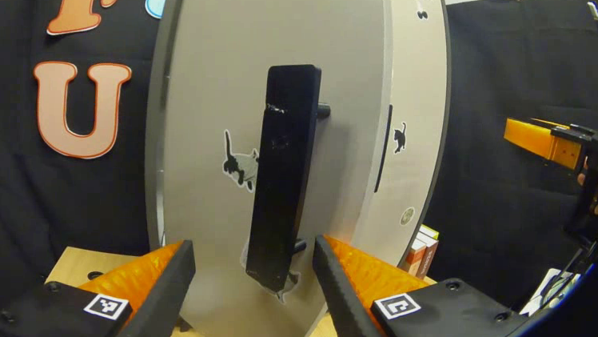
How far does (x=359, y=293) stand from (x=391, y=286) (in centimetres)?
1.6

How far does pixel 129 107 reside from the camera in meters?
0.56

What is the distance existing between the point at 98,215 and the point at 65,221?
14.4cm

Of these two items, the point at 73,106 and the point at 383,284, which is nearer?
the point at 383,284

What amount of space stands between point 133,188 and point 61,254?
500mm

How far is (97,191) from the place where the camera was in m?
0.60

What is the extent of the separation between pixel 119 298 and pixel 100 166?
717 mm

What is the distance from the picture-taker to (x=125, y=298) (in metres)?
0.07

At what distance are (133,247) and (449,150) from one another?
129.4 cm

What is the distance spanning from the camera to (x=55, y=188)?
52.7 centimetres

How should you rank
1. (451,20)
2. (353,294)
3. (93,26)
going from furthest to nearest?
(451,20) > (93,26) > (353,294)

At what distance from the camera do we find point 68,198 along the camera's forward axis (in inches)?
22.04

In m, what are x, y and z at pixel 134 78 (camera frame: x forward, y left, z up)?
(0.540, 0.437, 0.261)

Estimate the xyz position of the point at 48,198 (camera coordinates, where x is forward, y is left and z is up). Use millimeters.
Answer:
(522, 780, -166)

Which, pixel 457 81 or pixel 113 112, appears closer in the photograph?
pixel 113 112

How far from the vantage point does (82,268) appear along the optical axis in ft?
1.77

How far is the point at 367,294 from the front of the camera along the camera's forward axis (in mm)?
96

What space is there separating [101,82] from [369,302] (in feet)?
2.48

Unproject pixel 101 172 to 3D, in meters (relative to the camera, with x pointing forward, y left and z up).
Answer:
(0.589, 0.571, -0.040)

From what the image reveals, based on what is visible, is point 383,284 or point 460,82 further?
point 460,82

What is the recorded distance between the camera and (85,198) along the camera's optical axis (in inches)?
23.18

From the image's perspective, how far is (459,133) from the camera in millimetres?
977

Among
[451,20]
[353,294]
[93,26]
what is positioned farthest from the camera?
[451,20]
